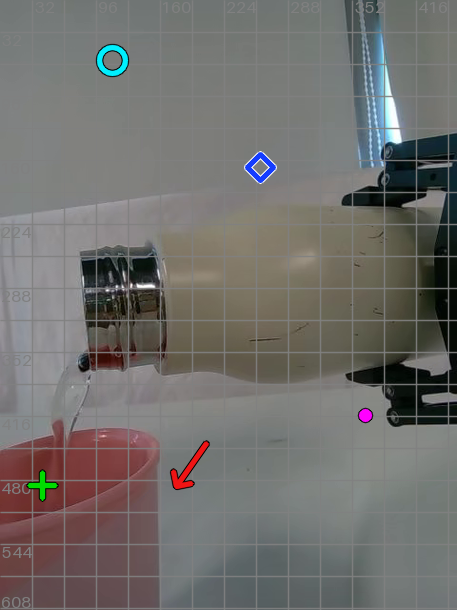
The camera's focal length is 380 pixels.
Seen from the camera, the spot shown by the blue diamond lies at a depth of 78.0 cm.
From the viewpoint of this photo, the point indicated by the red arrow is 26.8 cm away.
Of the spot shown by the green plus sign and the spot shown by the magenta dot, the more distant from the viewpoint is the spot shown by the magenta dot.
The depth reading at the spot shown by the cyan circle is 74.2 cm.
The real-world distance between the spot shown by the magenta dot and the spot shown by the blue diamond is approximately 56.8 cm.
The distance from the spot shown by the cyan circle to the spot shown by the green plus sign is 83.3 cm.
